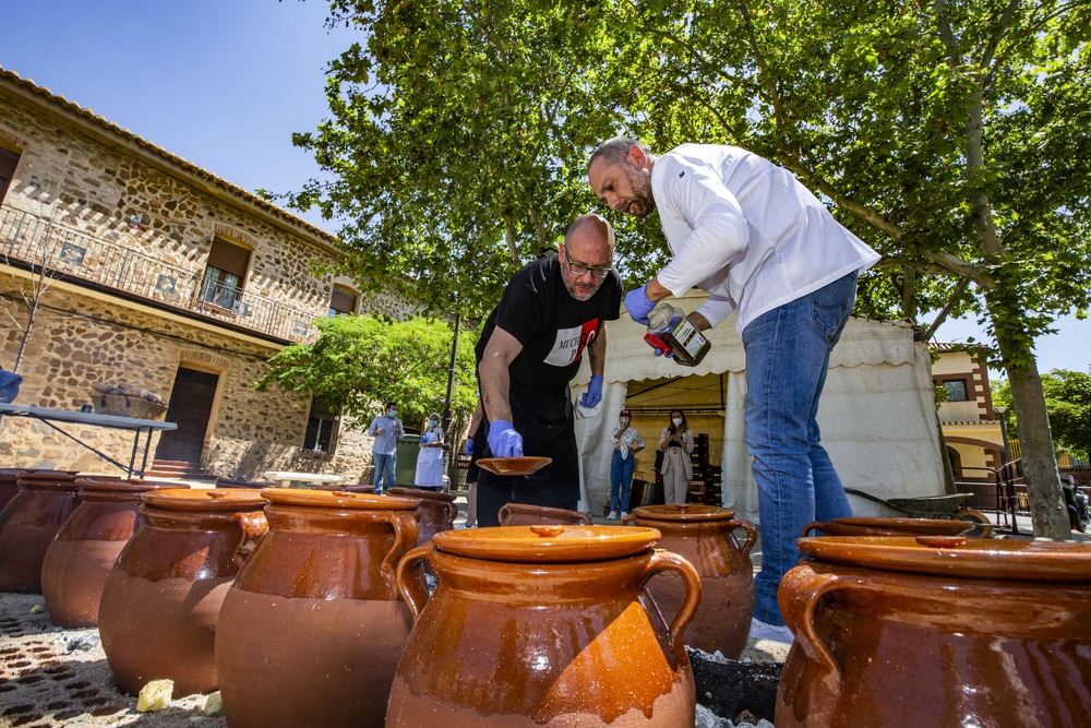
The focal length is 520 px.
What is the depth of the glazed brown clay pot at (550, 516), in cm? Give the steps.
Edges: (497, 516), (587, 514)
True size ≈ 35.4 cm
Apparent size = √((587 − 497)² + (516 − 514)²) = 90 px
Distance from the camera = focal length × true size / apparent size = 520 × 35.4 / 90 = 204.5 cm
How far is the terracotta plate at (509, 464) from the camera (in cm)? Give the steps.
Edges: (475, 464), (552, 461)
True size ≈ 26.4 cm
Apparent size = √((552 − 475)² + (464 − 461)²) = 77 px
Distance from the camera = focal length × true size / apparent size = 520 × 26.4 / 77 = 178.3 cm
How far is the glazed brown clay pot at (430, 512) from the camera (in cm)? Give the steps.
Edges: (390, 495), (455, 496)
True size ≈ 29.6 cm
Apparent size = √((455 − 390)² + (496 − 495)²) = 65 px
Distance from the camera = focal length × true size / apparent size = 520 × 29.6 / 65 = 236.8 cm
